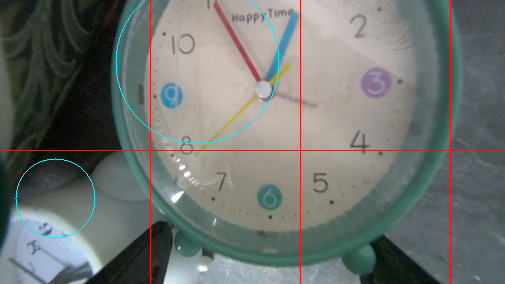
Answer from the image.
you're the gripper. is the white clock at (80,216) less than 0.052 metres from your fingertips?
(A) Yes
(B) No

B

